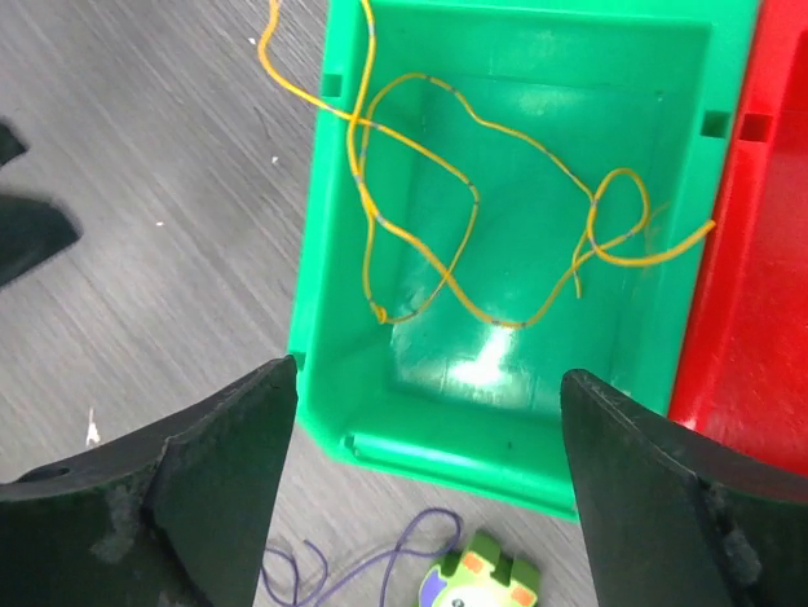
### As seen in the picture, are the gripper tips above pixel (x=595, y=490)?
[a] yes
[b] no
a

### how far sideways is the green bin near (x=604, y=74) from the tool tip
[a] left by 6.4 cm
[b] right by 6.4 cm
b

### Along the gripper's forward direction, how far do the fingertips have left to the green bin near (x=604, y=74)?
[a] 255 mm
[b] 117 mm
b

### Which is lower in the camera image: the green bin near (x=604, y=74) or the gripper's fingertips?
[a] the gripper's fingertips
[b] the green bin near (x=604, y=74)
a

